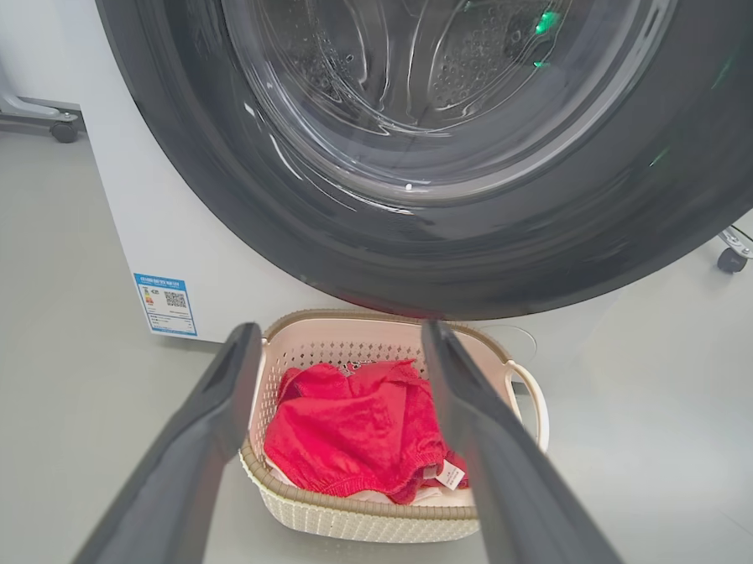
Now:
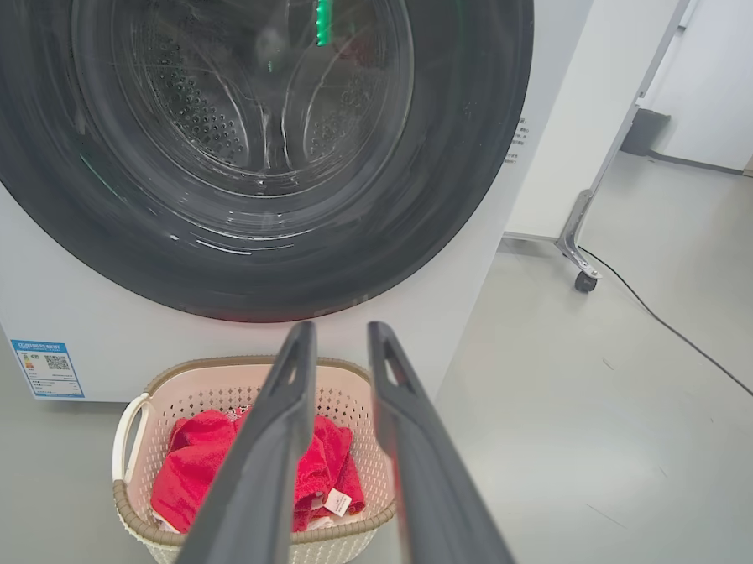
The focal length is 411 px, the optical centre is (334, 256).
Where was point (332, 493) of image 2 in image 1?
[445, 464]
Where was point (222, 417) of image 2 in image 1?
[336, 371]
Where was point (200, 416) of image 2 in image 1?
[313, 368]
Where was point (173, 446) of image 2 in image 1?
[285, 394]
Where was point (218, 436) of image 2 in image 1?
[332, 390]
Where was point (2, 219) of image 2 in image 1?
[130, 150]
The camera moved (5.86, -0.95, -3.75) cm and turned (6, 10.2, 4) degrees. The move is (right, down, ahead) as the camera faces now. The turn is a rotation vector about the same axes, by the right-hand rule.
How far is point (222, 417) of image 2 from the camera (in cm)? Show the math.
Same point in image 1: (336, 371)
Lens distortion: small
With the camera's turn undone = (336, 371) rotated by (-6, -10.2, -4) degrees = (271, 423)
Parallax in x = 271 - 222 = 49 px
Pixels from centre = 271 - 334 = -63 px
Depth = (focal length · move right - pixels from centre · move ahead) / parallax = (411 · 5.86 - (-63) · (-3.75)) / 49 = (2408.46 - 236.25) / 49 = 2172.21 / 49 = 44.3 cm
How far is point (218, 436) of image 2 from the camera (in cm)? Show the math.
Same point in image 1: (332, 390)
Lens distortion: small
With the camera's turn undone = (332, 390) rotated by (-6, -10.2, -4) degrees = (268, 444)
Parallax in x = 268 - 218 = 50 px
Pixels from centre = 268 - 334 = -66 px
Depth = (focal length · move right - pixels from centre · move ahead) / parallax = (411 · 5.86 - (-66) · (-3.75)) / 50 = (2408.46 - 247.5) / 50 = 2160.96 / 50 = 43.2 cm
